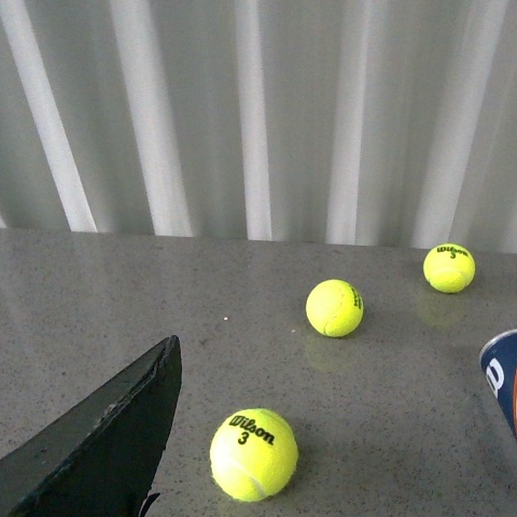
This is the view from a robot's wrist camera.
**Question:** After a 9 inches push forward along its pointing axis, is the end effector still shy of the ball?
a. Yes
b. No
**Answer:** b

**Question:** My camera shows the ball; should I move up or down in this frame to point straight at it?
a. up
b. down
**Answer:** b

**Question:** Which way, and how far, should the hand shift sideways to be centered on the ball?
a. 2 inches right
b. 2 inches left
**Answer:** b

